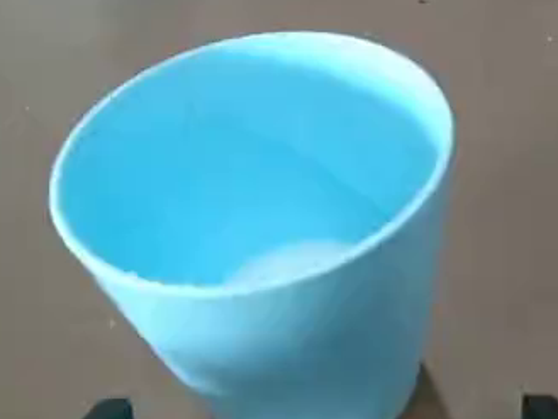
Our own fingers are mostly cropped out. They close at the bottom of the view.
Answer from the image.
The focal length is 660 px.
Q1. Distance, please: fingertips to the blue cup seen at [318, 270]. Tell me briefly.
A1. That's about 66 millimeters.

